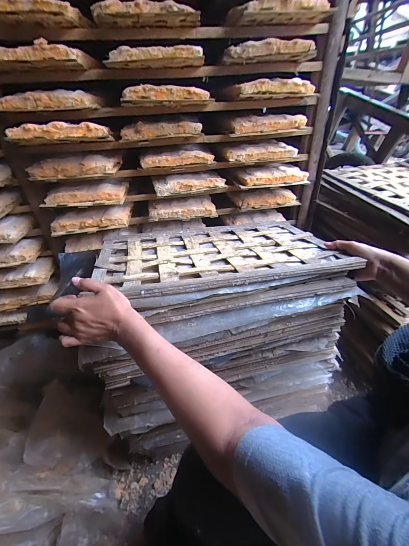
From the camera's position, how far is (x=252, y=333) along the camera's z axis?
0.532 m

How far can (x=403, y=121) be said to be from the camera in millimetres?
1499

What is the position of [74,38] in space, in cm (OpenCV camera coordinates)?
(-30.7, -55.4, 59.3)

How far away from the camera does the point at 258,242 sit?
2.100 feet

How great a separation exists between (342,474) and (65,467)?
2.432ft

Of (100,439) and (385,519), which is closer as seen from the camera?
(385,519)

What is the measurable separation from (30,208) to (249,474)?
2.870 feet

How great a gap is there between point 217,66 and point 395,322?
2.887 ft

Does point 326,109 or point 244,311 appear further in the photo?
point 326,109

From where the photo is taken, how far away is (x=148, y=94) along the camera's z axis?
0.612 metres

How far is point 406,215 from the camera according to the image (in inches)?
26.78

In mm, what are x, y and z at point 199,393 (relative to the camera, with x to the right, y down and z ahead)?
(-6, 149, 308)

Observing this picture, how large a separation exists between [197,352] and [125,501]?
496 mm

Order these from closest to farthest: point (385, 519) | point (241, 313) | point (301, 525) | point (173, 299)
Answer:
point (385, 519), point (301, 525), point (173, 299), point (241, 313)

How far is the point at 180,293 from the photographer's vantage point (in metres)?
0.440

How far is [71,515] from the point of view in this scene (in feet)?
1.983

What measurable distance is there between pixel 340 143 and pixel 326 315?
6.761 feet

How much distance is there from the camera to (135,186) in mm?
935

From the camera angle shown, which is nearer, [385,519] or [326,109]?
[385,519]

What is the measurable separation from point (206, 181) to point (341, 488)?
746 millimetres

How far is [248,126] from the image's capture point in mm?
724

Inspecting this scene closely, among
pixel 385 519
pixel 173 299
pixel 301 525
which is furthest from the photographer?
pixel 173 299

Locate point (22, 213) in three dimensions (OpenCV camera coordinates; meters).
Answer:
(-0.562, -0.185, 0.772)
